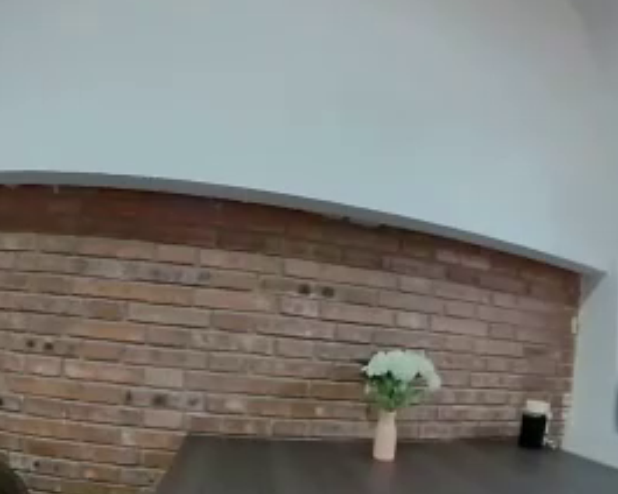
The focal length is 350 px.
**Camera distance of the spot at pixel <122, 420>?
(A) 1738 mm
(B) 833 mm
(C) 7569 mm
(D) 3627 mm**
(B) 833 mm

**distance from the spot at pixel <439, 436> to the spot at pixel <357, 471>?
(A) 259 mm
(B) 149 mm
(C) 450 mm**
(C) 450 mm

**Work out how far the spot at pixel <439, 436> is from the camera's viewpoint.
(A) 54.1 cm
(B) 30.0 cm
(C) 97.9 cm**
(C) 97.9 cm

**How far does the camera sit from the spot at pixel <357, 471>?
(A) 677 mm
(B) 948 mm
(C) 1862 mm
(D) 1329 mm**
(A) 677 mm

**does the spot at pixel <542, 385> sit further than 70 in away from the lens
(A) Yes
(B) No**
(B) No

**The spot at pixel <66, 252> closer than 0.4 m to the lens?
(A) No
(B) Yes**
(A) No

